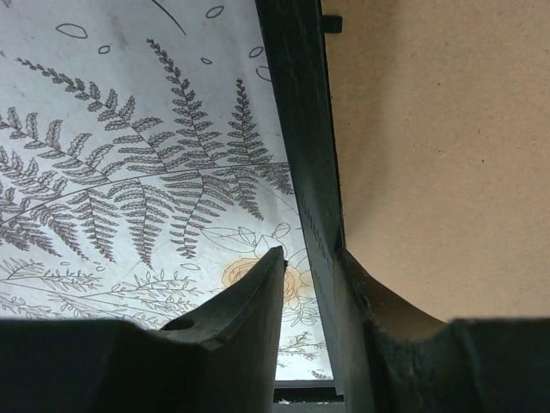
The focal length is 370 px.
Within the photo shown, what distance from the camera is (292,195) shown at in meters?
0.150

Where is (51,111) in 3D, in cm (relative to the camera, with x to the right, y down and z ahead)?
(-7.7, -3.3, 13.6)

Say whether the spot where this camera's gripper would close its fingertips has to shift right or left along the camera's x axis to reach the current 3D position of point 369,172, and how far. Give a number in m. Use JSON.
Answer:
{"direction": "right", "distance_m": 0.020}

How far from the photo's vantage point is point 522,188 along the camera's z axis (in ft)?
0.403

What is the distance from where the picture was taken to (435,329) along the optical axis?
0.223 feet

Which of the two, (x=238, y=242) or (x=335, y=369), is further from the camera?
(x=335, y=369)

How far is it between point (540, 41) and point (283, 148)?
85 mm

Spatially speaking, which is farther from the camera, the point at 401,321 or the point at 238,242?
the point at 238,242

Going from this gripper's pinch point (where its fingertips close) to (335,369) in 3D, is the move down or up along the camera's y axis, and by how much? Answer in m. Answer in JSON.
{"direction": "down", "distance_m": 0.087}

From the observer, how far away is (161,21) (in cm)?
11.2

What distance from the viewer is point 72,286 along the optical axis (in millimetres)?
206

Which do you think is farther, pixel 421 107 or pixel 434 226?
pixel 434 226

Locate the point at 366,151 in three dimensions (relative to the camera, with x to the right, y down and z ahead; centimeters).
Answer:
(3.2, -1.9, 12.6)

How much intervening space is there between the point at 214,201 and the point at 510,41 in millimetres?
116

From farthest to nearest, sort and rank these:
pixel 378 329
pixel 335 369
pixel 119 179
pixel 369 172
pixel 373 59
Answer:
pixel 335 369 → pixel 119 179 → pixel 369 172 → pixel 373 59 → pixel 378 329

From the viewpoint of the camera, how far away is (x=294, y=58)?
0.107 meters

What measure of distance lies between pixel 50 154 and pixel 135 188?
0.032 meters

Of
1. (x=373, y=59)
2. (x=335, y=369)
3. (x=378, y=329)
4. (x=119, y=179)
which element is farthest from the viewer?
(x=335, y=369)

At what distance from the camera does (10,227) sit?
0.584ft

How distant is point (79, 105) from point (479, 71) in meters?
0.129

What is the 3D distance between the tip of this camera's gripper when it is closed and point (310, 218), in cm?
1.5

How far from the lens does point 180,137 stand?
137 millimetres

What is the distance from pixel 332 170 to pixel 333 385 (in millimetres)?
199

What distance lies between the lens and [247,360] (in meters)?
0.072

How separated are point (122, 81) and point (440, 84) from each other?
0.329 feet

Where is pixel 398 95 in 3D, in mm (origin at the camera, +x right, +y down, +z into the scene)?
(38, -34, 111)

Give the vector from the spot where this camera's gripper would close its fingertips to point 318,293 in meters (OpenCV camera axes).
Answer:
(0.009, 0.024, 0.039)
